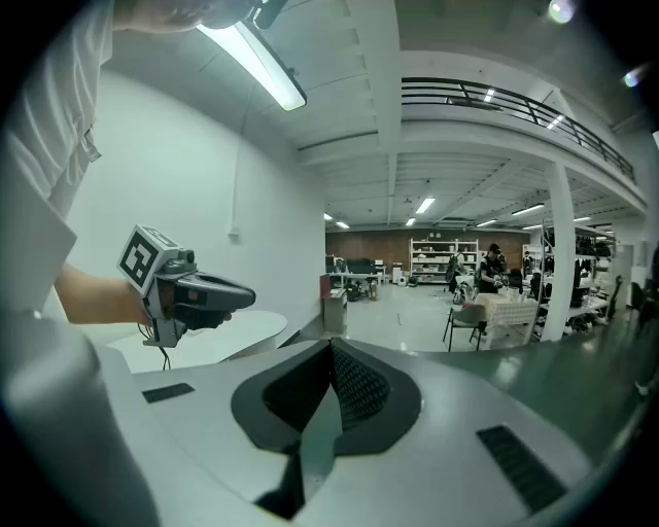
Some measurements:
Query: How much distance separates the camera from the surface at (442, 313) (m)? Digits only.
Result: 3.11
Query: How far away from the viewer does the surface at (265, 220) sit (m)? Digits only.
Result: 1.45
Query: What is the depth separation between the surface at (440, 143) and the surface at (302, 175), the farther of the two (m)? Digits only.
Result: 0.76
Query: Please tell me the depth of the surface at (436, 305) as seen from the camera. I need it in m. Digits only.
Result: 3.70
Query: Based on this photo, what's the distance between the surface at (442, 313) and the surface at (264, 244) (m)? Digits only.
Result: 3.95
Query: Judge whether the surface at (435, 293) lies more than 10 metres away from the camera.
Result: no
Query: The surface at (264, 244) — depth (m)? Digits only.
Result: 1.46
